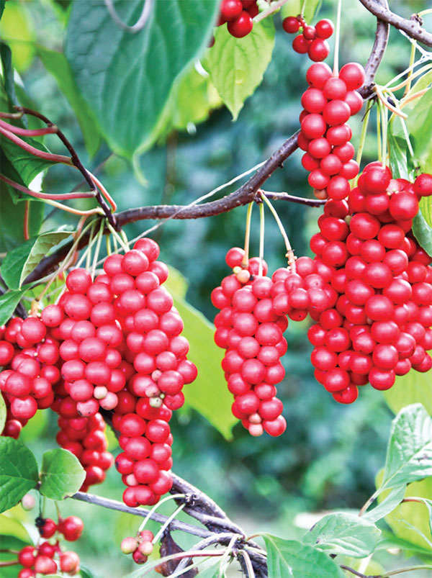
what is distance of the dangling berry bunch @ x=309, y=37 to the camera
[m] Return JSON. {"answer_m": 0.29}
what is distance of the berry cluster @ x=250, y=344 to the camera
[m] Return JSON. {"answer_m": 0.27}
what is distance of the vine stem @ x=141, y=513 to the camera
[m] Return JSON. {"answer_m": 0.27}
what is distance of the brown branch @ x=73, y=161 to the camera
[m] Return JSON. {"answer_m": 0.28}
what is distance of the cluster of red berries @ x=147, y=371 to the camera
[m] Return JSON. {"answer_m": 0.26}
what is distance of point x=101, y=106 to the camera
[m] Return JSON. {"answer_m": 0.21}
